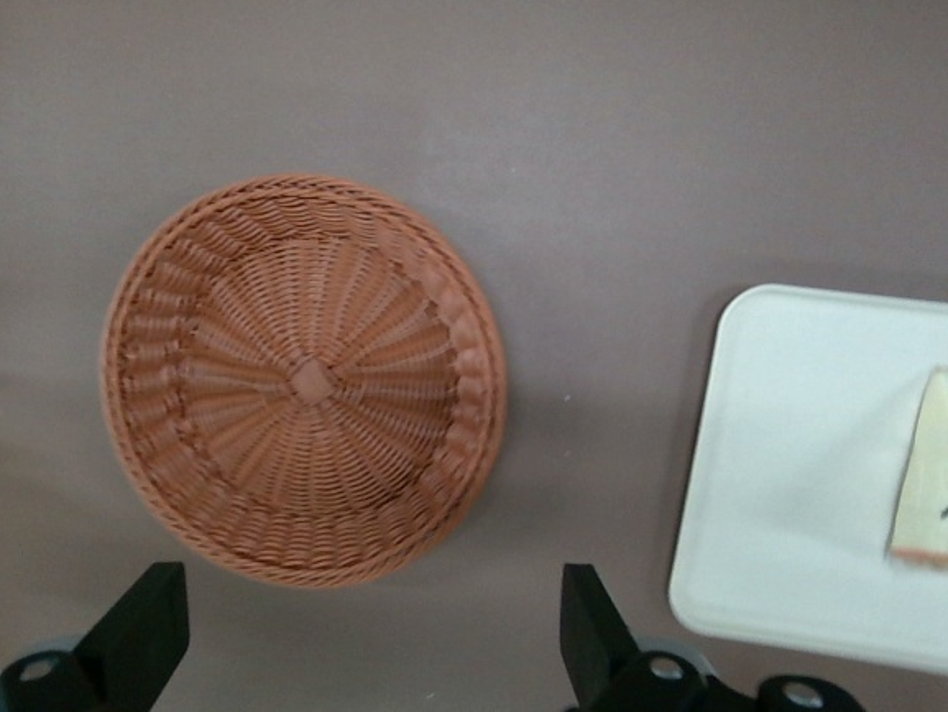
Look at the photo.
Prompt: Looking down from my wrist, is the tray at 817,474 off to my left? Reply YES or NO.
Response: NO

Prompt: In the approach direction, what's the distance between the fingertips and the tray at 817,474 in centimeters?
Response: 29.4

